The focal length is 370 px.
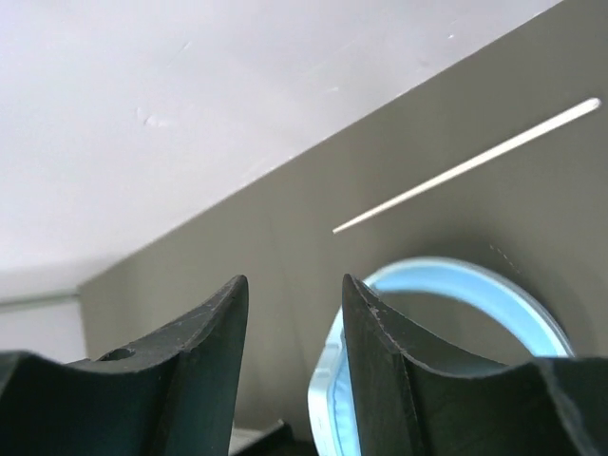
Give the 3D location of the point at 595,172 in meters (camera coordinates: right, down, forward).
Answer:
(0.195, -0.039, 0.247)

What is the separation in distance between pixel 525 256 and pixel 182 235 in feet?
1.49

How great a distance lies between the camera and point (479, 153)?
29.3 centimetres

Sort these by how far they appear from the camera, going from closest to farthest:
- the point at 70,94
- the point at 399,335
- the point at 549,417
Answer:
the point at 549,417
the point at 399,335
the point at 70,94

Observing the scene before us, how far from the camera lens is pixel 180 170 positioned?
0.40 m

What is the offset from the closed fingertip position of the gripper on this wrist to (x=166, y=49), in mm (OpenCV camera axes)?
(-78, -129, 72)

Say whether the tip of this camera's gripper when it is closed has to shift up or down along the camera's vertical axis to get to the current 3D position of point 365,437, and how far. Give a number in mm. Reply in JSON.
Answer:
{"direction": "down", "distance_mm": 34}

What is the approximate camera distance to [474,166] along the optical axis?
0.29 meters

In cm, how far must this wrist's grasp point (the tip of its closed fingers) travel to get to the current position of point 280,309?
29.7

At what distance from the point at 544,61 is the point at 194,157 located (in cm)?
30.7

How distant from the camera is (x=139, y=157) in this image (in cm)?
34.7

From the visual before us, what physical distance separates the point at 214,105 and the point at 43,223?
0.32 meters

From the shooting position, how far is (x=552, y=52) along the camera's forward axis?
26.0 cm

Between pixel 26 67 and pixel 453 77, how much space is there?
30.0cm

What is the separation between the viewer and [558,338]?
226 millimetres

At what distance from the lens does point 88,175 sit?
1.176 ft

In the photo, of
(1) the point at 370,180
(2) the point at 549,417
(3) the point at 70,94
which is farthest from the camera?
(1) the point at 370,180

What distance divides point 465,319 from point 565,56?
205mm

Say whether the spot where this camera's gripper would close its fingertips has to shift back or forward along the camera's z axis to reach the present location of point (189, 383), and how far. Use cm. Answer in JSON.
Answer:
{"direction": "back", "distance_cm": 8.1}

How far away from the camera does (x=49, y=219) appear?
17.81 inches

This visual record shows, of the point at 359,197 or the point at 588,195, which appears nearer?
the point at 588,195

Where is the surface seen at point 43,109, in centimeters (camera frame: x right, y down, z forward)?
(-17.5, -8.1, 24.7)

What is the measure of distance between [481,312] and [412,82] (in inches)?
7.92

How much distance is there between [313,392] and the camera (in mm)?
289

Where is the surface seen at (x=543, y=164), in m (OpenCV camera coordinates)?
(0.173, -0.048, 0.265)

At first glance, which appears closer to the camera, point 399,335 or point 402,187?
point 399,335

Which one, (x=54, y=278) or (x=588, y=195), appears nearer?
(x=588, y=195)
